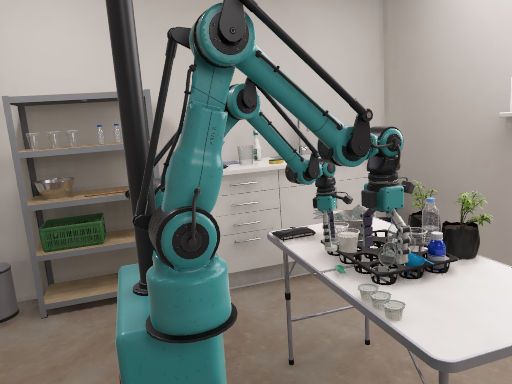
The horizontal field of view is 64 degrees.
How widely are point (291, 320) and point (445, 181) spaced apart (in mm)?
1891

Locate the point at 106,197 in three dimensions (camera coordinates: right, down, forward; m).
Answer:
(-1.034, 0.038, 2.810)

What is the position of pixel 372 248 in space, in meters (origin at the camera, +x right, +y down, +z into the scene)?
(0.436, 0.211, 1.520)

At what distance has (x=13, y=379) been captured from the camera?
2129 millimetres

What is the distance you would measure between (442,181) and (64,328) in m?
2.951

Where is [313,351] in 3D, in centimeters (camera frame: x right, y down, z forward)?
(31.0, 85.9, 218.9)

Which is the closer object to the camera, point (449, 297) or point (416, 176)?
point (449, 297)

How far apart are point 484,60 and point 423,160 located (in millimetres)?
928

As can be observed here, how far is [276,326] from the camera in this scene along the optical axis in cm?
247.6

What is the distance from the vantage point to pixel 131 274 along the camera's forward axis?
1.008 meters

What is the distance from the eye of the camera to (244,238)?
297.1cm

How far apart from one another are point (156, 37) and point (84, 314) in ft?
6.902

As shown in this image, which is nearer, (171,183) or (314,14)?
(171,183)

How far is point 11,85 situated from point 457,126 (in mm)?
3241

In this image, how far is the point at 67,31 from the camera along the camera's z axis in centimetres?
293.6

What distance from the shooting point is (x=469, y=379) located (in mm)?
1881

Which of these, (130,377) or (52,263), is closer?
(130,377)

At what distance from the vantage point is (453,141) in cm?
306.8

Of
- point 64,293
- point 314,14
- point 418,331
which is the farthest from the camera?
point 314,14

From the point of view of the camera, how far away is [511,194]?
265.2 centimetres

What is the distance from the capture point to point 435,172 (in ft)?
10.788

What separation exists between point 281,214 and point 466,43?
177.3cm

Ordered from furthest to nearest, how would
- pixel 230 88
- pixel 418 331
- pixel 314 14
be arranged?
pixel 314 14 → pixel 230 88 → pixel 418 331
